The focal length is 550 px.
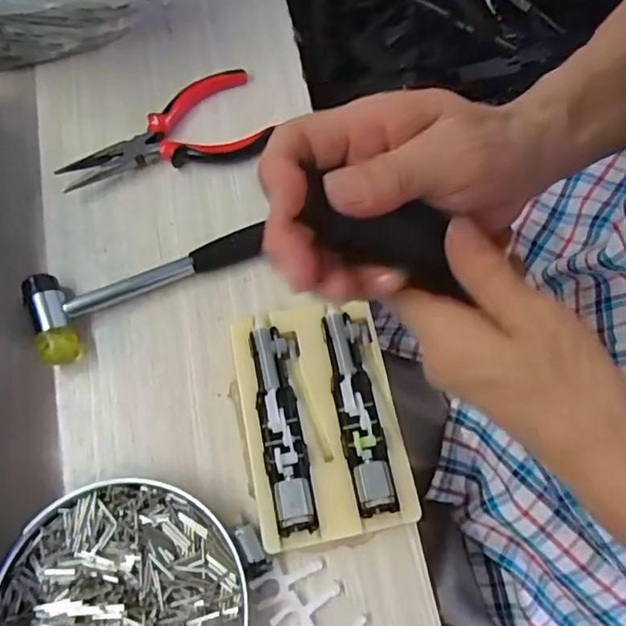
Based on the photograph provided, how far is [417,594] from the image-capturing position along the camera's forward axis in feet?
1.033

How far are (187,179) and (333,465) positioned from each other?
0.764 ft

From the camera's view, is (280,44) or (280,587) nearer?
(280,587)

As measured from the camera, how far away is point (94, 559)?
30.3 centimetres

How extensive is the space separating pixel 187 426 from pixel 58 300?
0.115 metres

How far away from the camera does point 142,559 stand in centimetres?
30.5

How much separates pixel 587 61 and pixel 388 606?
0.314 metres

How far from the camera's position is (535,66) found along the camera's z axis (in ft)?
1.947

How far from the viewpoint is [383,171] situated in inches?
8.61

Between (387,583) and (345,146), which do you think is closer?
(345,146)

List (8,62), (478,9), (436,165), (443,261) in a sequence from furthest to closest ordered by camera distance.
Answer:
(478,9), (8,62), (443,261), (436,165)

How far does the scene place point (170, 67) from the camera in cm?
44.5

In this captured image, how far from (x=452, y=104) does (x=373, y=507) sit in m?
0.208

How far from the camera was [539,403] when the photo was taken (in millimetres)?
221

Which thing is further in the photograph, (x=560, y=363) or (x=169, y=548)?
(x=169, y=548)

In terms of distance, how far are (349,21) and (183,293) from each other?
40.7 centimetres

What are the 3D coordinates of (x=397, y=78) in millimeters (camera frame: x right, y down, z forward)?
(90, -251, 592)

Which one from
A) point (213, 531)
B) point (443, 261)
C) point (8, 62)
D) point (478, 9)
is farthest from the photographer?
point (478, 9)

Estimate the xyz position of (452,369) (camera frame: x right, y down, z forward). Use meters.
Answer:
(0.060, 0.024, 0.237)

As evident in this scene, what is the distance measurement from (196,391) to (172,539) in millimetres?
89

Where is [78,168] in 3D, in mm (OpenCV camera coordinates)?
(-170, -105, 403)

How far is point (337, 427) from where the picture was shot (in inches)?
12.86

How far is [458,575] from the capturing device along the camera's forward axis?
41.3cm
